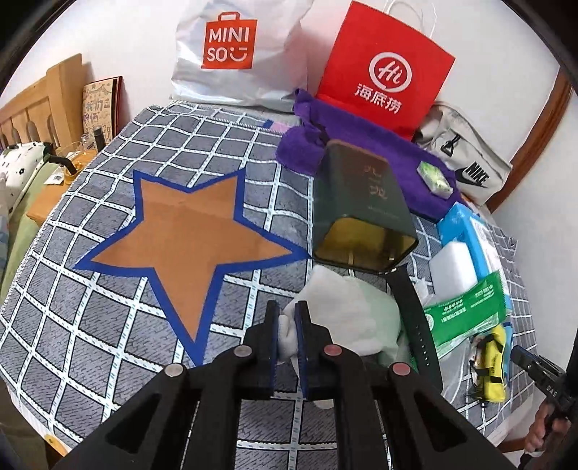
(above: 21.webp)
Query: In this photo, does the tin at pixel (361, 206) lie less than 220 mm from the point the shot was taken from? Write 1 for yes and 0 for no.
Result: 1
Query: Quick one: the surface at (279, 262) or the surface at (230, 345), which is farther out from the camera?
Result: the surface at (279, 262)
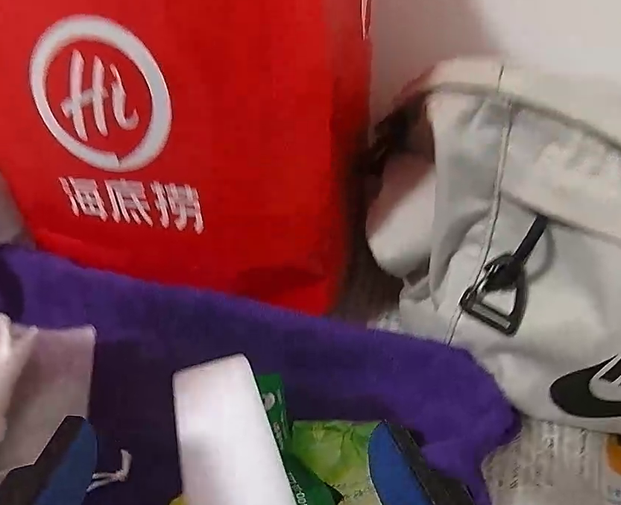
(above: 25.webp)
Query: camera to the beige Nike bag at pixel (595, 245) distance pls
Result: 182 mm
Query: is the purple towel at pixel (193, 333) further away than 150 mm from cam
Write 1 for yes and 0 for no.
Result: 1
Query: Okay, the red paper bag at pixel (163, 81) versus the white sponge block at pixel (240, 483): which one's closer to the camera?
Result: the white sponge block
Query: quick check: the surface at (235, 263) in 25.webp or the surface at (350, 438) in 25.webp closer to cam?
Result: the surface at (350, 438) in 25.webp
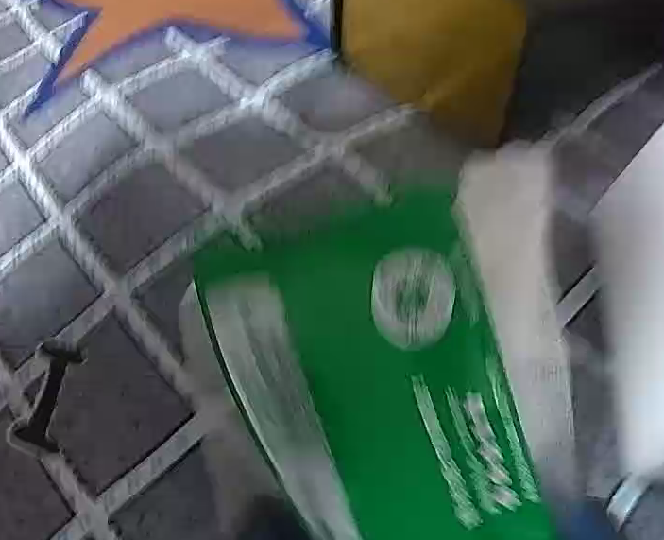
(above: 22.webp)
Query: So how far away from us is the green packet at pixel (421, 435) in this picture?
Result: 95 mm
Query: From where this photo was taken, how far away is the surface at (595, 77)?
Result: 190 mm
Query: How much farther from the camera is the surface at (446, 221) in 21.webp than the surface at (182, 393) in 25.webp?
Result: 110 mm
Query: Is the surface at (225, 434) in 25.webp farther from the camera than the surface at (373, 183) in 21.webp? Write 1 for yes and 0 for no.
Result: 0
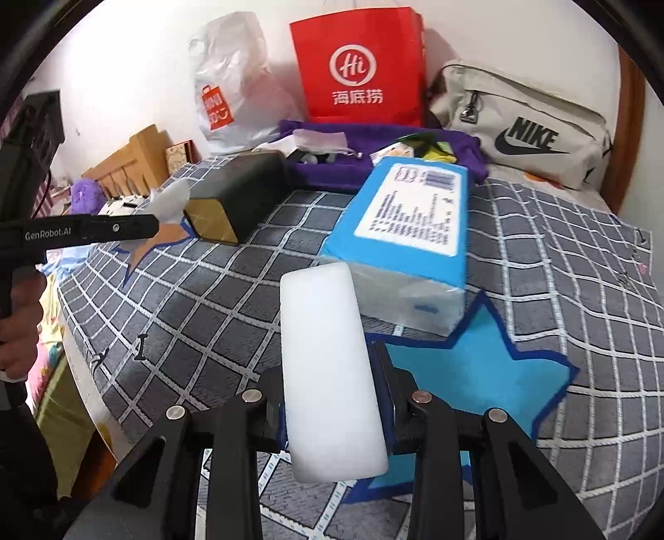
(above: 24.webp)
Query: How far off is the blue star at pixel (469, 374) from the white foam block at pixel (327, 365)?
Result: 107 mm
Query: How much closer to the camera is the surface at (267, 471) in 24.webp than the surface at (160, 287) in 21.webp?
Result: 27 mm
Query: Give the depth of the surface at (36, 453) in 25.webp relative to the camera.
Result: 184 mm
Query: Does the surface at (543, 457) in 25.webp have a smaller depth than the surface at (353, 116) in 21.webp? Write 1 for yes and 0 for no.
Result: 1
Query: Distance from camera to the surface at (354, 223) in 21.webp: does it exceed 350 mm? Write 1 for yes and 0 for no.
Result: 0
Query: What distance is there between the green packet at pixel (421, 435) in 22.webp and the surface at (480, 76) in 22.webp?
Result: 114 mm
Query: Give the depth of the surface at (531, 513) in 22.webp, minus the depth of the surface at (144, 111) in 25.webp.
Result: -111 mm
